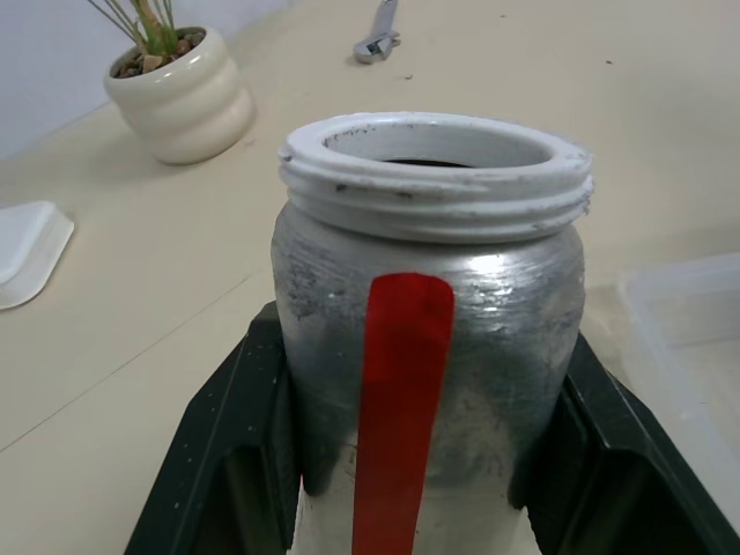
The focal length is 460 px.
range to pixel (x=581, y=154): 6.2 centimeters
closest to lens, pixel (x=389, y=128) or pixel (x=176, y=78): pixel (x=389, y=128)
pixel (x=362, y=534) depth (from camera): 6.9 centimeters
